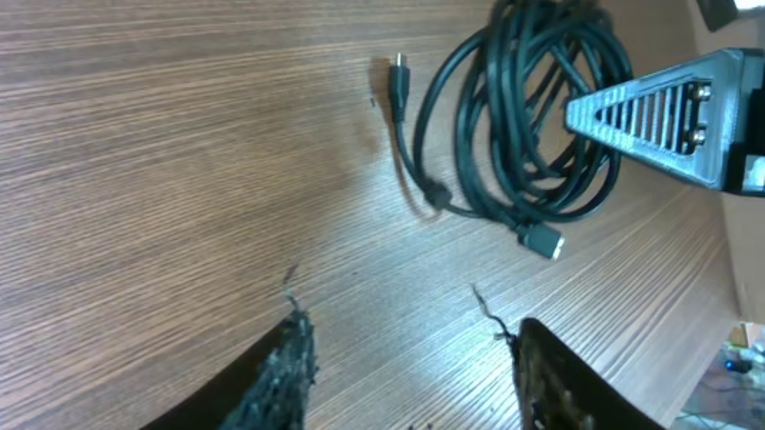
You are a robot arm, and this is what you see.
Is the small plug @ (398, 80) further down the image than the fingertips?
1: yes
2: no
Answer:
2
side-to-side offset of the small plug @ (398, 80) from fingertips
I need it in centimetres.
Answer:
1.6 cm left
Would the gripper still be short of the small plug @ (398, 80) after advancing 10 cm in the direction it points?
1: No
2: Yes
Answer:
2
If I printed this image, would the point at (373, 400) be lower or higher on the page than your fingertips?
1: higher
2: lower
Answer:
2
